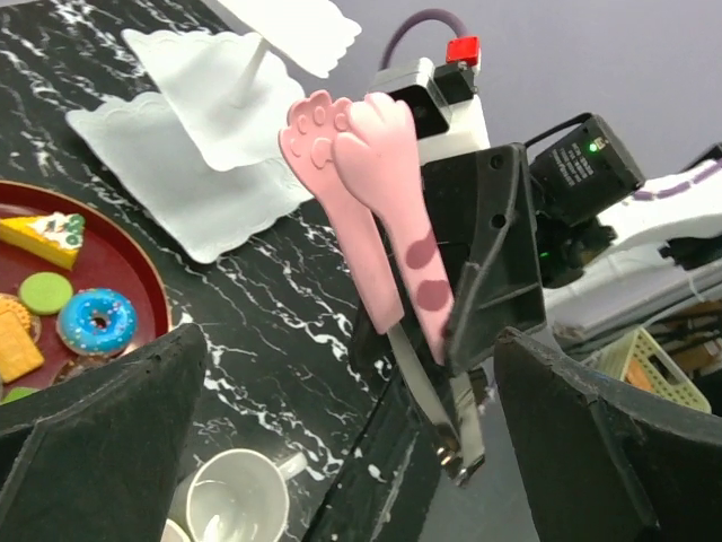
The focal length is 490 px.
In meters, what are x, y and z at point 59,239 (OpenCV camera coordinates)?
(-0.295, -0.030, 0.470)

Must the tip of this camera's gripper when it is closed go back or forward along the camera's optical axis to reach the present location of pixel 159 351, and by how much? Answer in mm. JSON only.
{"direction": "back", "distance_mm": 32}

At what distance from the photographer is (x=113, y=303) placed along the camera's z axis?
1.554 ft

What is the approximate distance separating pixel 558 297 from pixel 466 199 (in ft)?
2.372

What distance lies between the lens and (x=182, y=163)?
0.646 meters

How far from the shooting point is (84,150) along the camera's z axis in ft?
1.906

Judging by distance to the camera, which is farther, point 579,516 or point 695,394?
point 695,394

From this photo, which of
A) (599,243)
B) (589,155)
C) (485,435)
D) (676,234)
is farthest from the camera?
(485,435)

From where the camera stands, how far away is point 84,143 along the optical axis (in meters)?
0.586

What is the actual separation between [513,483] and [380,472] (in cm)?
22.9

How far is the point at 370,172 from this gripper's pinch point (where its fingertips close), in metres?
0.081

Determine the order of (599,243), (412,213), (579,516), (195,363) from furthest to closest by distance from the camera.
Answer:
1. (599,243)
2. (412,213)
3. (195,363)
4. (579,516)

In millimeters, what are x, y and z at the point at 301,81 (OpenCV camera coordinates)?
(-109, -347, 896)

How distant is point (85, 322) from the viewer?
1.481 feet

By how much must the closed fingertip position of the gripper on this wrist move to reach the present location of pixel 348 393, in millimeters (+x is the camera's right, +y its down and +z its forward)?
(-12, 135, 464)

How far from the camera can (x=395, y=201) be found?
20.7 cm

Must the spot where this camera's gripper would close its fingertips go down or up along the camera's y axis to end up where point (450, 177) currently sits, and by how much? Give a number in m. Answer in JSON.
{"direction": "up", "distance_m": 0.072}

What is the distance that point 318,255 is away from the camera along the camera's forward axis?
0.707 meters

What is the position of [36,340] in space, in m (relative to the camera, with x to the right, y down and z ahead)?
(-0.302, 0.065, 0.446)

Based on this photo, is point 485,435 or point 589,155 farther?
point 485,435

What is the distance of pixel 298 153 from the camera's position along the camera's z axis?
22.1cm

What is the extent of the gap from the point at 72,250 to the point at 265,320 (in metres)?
0.224

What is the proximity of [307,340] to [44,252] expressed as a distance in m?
0.304

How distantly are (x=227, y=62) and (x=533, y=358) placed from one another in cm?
58.0

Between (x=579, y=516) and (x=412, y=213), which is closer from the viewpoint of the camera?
(x=579, y=516)

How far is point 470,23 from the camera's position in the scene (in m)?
0.725

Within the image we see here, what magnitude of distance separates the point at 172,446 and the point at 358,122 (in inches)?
5.53
